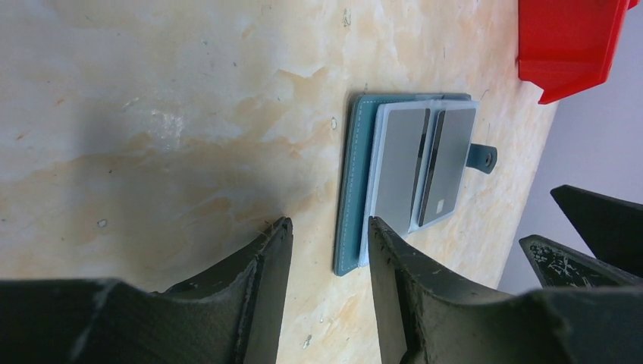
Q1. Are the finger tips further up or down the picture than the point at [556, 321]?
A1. up

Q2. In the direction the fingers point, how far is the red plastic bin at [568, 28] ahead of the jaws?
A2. 21.3 centimeters

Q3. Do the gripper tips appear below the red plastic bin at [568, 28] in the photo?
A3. yes

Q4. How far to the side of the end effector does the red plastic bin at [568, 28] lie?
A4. 21.8 centimeters right

